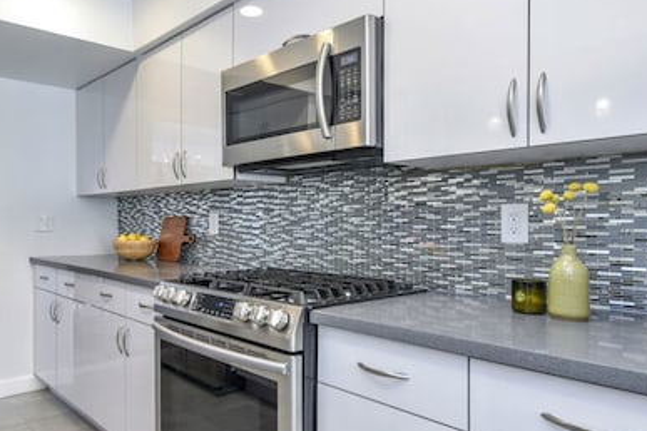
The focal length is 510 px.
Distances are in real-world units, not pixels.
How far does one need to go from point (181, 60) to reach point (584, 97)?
1.84m

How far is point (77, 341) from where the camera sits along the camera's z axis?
2636 mm

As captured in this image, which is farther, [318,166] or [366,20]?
[318,166]

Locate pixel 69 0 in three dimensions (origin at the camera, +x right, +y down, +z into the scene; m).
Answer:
(-1.32, -1.12, 2.52)

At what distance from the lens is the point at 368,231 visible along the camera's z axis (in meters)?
2.10

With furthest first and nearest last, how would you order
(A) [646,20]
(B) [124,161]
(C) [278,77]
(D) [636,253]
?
(B) [124,161], (C) [278,77], (D) [636,253], (A) [646,20]

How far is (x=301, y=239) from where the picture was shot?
236cm

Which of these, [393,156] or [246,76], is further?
[246,76]

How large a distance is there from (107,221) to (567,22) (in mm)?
3243

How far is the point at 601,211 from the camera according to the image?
1.57m

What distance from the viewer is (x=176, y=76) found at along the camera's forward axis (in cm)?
254

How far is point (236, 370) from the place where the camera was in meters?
1.57

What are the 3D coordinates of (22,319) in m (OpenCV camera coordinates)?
(-2.02, 0.70, 3.17)

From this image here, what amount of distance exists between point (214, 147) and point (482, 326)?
1.43 metres

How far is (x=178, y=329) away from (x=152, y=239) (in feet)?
5.36

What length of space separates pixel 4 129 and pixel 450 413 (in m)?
3.23

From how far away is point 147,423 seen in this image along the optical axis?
2.08 meters

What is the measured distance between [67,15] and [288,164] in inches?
58.8

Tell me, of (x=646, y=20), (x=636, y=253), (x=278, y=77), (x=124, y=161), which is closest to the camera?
(x=646, y=20)

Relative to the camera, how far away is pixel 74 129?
349 cm

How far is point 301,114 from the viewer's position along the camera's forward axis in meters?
1.86

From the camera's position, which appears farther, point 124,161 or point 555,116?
point 124,161

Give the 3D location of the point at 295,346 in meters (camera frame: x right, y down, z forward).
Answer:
(-0.08, 0.36, 1.42)
